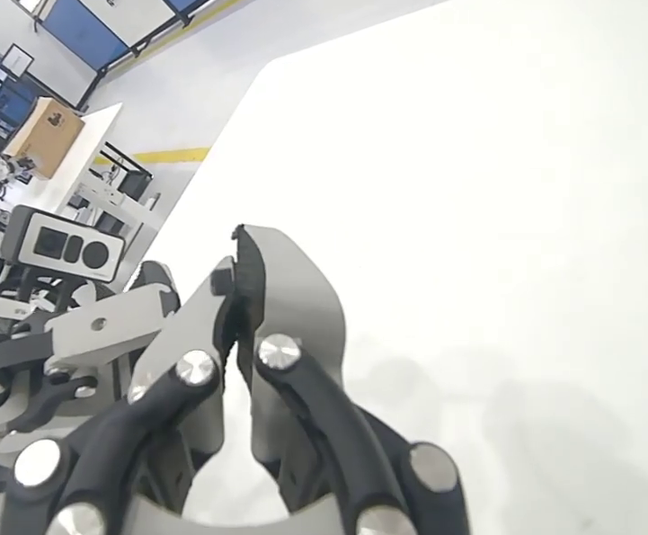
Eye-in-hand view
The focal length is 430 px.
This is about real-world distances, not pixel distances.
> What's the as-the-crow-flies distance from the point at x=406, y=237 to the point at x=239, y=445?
The distance from the point at x=406, y=237 to the point at x=239, y=445 is 21.9 centimeters.
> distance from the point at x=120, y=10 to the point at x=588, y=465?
The distance from the point at x=120, y=10 to the point at x=588, y=465 is 456.1 centimeters.
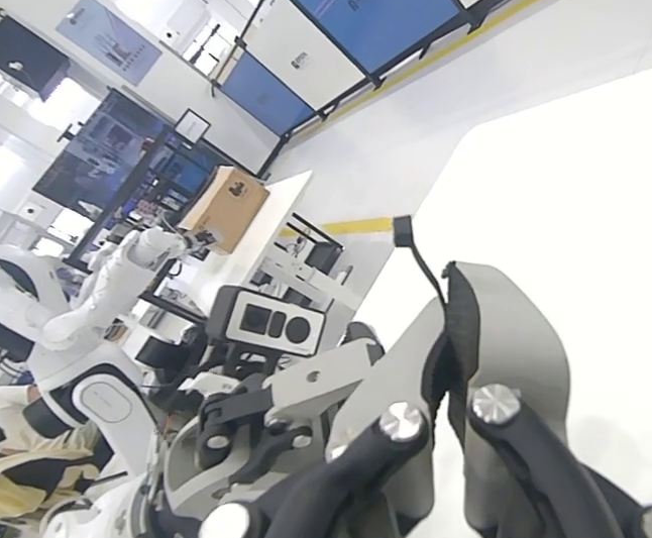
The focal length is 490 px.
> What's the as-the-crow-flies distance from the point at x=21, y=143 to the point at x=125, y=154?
The distance from the point at x=21, y=143 to the point at x=125, y=154 is 106.4 centimeters.
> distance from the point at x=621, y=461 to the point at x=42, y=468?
The distance from the point at x=621, y=461 to the point at x=42, y=468 is 295.3 centimeters.
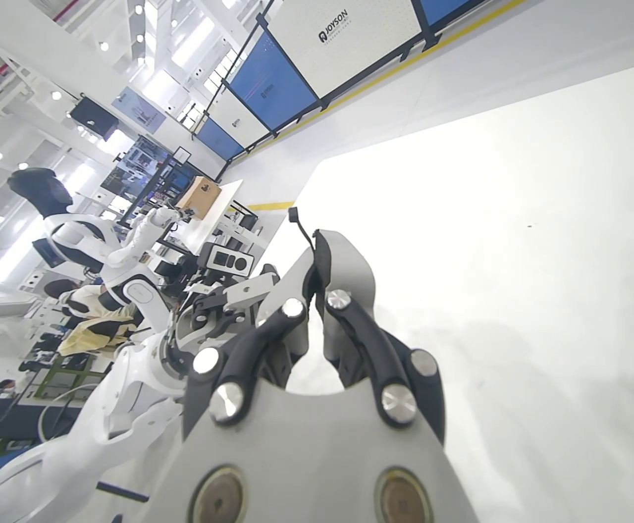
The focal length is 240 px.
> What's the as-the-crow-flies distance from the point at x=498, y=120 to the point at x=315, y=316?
The distance from the point at x=498, y=120 to the point at x=315, y=316 is 43.6 centimeters.
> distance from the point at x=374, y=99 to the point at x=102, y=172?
The distance from the point at x=374, y=99 to the point at x=102, y=172 is 503.3 centimeters.
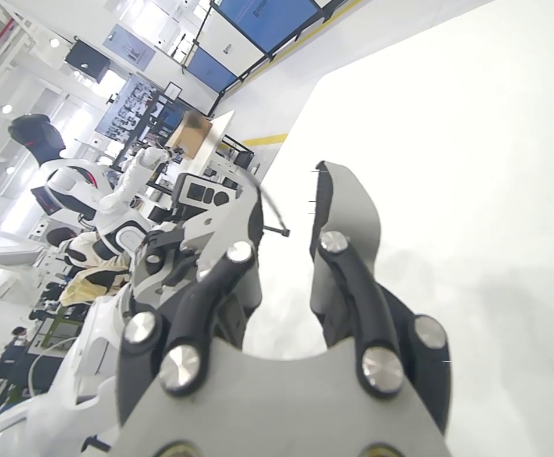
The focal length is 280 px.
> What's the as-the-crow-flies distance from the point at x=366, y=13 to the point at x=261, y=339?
The distance from the point at x=366, y=13 to the point at x=261, y=339 is 242.4 centimeters.
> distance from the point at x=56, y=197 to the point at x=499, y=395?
The distance from the point at x=56, y=197 to the point at x=499, y=395 is 183.6 centimeters.
